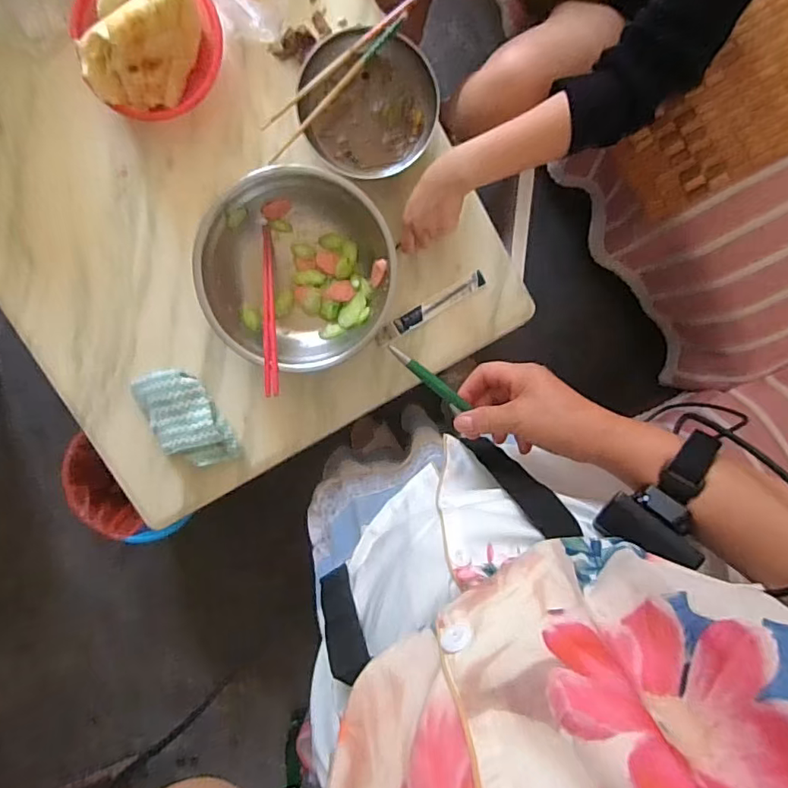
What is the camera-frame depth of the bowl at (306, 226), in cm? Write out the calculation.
Opposite edges: (294, 165), (294, 372)
Real size across the view ~ 27.3 cm
Apparent size = 372 - 165 = 207 px
Focal length ~ 530 px
Depth = focal length * real size / apparent size = 530 * 27.3 / 207 = 69.9 cm
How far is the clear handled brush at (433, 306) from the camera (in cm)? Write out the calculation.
Opposite edges: (377, 340), (484, 277)
Real size across the view ~ 17.5 cm
Apparent size = sqrt((484 - 377)**2 + (340 - 277)**2) = 124 px
Depth = focal length * real size / apparent size = 530 * 17.5 / 124 = 74.8 cm
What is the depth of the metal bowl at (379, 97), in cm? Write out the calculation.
Opposite edges: (361, 25), (361, 181)
Real size across the view ~ 19.6 cm
Apparent size = 181 - 25 = 156 px
Depth = focal length * real size / apparent size = 530 * 19.6 / 156 = 66.6 cm
